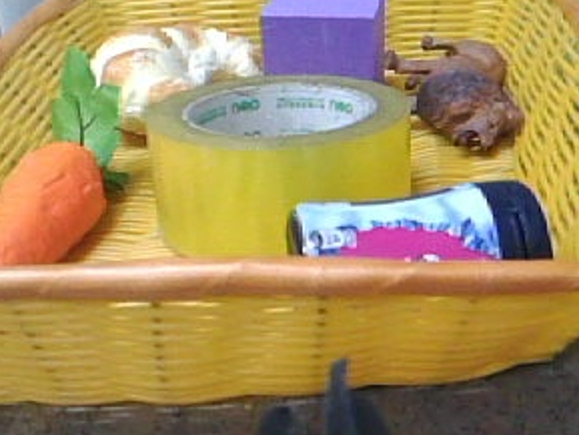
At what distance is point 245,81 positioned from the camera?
45.6 cm

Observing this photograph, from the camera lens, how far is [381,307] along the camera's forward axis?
26.1cm

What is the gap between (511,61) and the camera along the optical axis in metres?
0.534

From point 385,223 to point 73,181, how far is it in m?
0.161

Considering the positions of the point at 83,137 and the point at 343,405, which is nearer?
the point at 343,405

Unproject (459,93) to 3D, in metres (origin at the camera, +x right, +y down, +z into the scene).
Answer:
(0.082, -0.060, 0.472)

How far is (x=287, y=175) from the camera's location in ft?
1.203

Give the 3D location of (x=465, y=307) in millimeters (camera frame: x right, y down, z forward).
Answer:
(47, 24, 261)

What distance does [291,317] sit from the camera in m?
0.265

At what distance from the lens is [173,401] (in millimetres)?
298

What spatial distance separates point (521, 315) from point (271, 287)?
0.226 feet

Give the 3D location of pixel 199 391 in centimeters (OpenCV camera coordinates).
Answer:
(-2.7, 5.2, 29.5)

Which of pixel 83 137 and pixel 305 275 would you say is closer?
pixel 305 275

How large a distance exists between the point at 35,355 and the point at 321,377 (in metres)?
0.083

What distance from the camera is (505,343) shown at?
28.1cm

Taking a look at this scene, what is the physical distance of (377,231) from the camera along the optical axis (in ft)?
0.985

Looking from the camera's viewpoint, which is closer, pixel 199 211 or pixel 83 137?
pixel 199 211

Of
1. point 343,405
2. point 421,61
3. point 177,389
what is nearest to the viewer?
point 343,405

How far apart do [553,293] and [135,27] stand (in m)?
0.352

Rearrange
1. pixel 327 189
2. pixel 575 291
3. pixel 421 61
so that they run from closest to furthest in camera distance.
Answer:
1. pixel 575 291
2. pixel 327 189
3. pixel 421 61

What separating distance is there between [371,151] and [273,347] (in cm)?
12.2

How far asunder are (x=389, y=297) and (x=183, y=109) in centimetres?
18.6

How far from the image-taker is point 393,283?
25.1 centimetres
